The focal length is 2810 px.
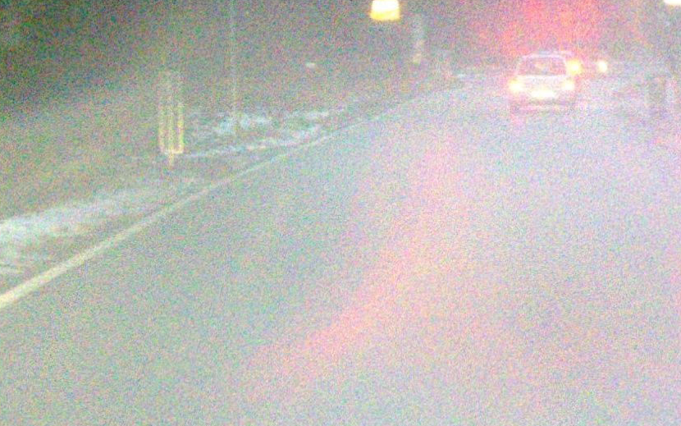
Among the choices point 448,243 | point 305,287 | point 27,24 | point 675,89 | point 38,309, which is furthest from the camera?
point 675,89

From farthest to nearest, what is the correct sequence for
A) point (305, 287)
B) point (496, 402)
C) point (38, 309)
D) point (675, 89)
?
point (675, 89)
point (305, 287)
point (38, 309)
point (496, 402)

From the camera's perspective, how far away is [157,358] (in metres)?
14.6

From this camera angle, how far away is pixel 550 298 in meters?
17.5

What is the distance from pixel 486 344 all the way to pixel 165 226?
1032cm

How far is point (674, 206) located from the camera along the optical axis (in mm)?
65695

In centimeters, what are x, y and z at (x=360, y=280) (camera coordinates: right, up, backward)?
(14, -45, -1913)

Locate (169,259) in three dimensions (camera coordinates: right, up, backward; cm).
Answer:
(-124, -34, -2037)

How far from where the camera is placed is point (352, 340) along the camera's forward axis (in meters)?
14.4

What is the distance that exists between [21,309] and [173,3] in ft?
136

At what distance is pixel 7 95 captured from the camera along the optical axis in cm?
3566

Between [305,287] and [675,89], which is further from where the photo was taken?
[675,89]

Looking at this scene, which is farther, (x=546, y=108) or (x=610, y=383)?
(x=546, y=108)

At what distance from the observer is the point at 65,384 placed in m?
12.8

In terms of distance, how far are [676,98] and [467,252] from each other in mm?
44462

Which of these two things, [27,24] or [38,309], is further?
[27,24]

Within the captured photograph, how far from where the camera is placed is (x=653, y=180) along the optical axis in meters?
65.6

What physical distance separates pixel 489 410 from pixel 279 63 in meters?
55.3

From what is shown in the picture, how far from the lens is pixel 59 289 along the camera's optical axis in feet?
58.6

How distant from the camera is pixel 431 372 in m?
13.5

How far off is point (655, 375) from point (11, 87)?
2310cm

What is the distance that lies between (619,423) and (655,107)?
54.6 metres

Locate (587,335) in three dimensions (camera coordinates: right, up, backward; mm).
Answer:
(1350, -661, -15405)
